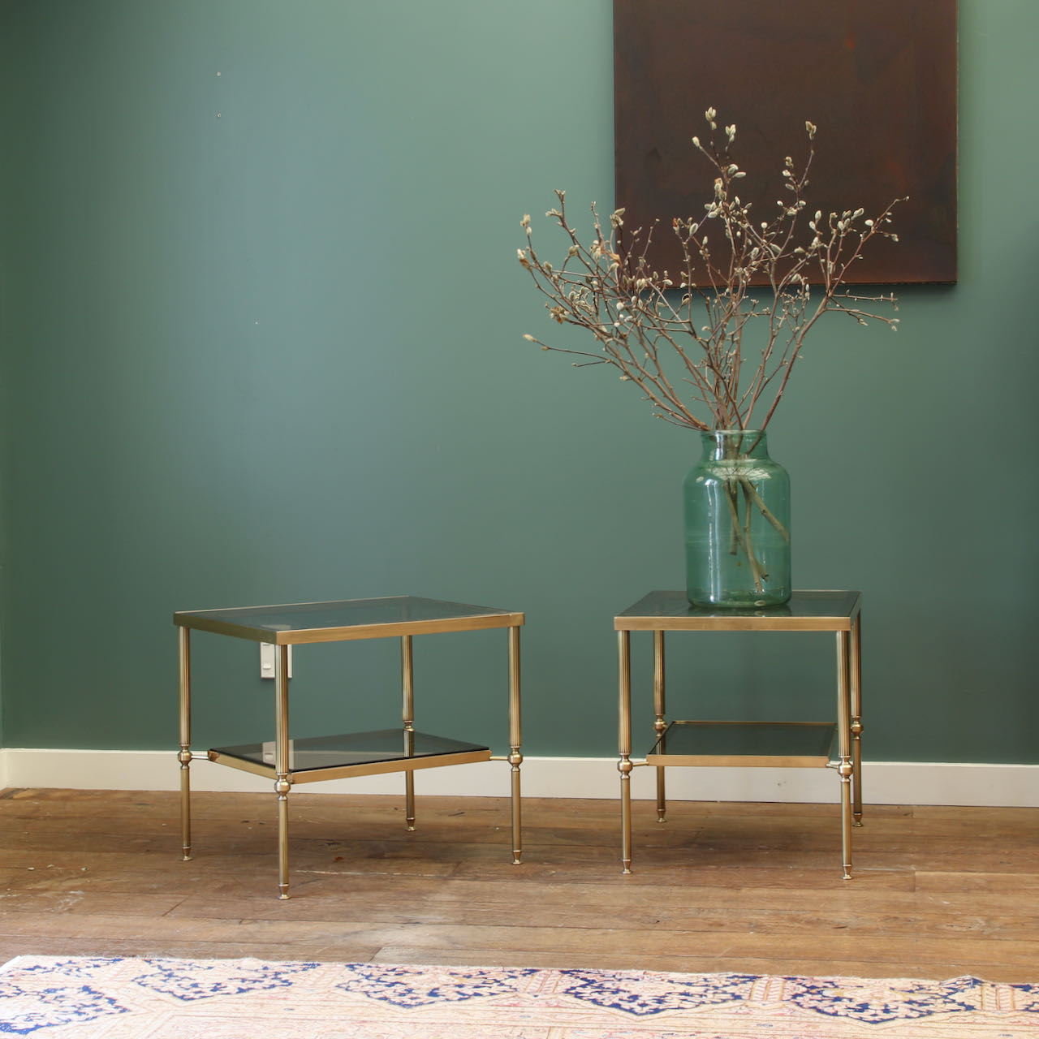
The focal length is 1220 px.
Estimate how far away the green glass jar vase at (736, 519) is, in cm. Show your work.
Opposite edges: (737, 431), (736, 608)
Physical size ≈ 35.9 cm
Size in the image = sqrt((737 - 736)^2 + (608 - 431)^2) = 177 px
Distance = focal length * physical size / size in the image = 1220 * 35.9 / 177 = 247.4 cm
